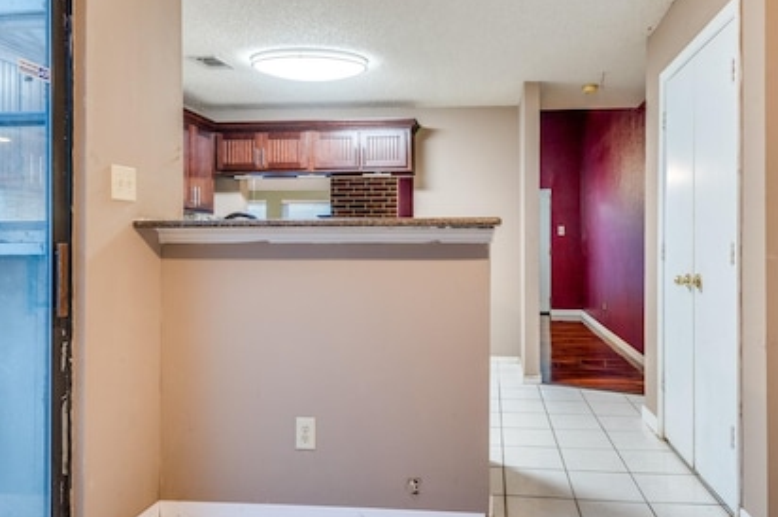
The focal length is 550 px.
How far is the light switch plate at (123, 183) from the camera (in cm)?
192.4
